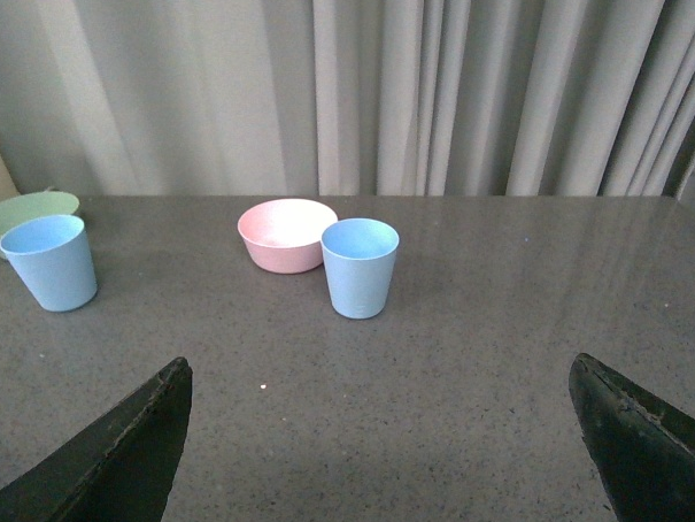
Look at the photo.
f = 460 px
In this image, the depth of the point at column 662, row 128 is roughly 644 millimetres.
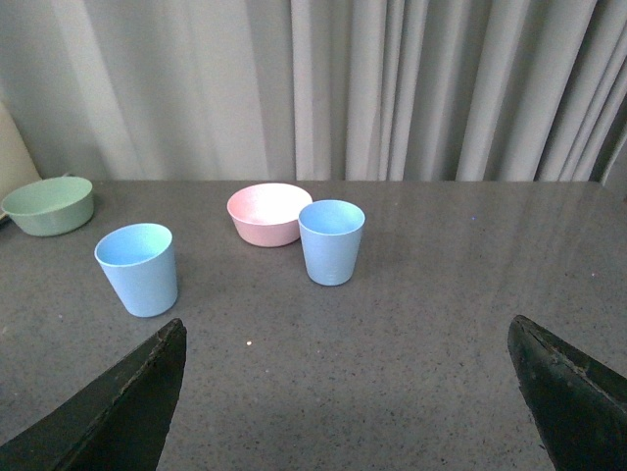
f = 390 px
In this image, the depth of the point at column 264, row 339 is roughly 401 millimetres.
